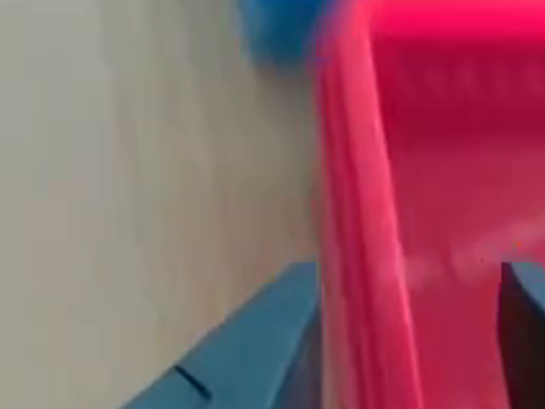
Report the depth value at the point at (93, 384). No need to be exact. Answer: approximately 316 mm
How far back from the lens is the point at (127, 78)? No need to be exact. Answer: approximately 351 mm
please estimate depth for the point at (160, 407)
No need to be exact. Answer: approximately 69 mm
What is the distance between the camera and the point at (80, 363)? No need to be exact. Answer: approximately 317 mm
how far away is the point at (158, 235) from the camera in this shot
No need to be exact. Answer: approximately 336 mm
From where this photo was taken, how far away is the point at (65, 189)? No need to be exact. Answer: approximately 333 mm
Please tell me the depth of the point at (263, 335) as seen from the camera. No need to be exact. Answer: approximately 82 mm
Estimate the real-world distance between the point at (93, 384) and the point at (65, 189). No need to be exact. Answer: approximately 75 mm
